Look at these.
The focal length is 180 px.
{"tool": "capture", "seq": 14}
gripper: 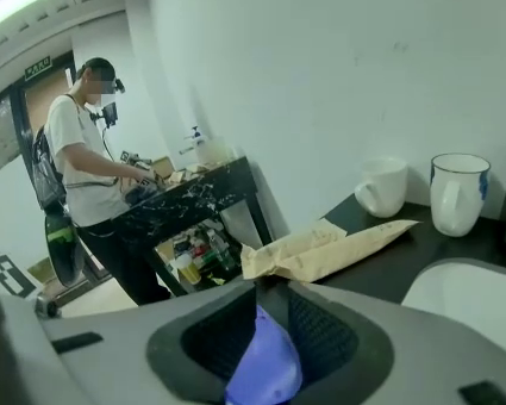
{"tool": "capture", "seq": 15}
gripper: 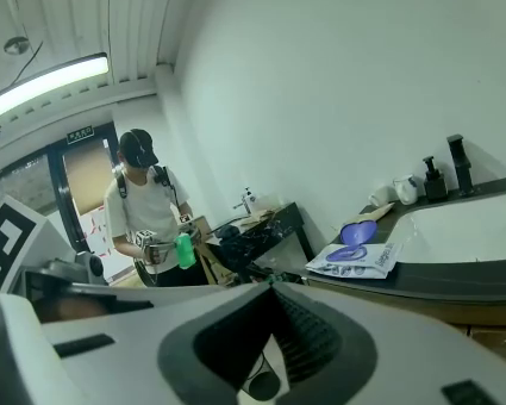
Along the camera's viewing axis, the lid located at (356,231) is 43.1 cm out.
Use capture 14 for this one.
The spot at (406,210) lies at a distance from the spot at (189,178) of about 61.3 cm.
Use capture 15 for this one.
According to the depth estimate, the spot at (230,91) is 117.1 cm from the camera.
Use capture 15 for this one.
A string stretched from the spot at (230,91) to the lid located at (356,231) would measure 123.4 cm.
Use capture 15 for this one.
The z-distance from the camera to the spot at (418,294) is 18.8 cm.
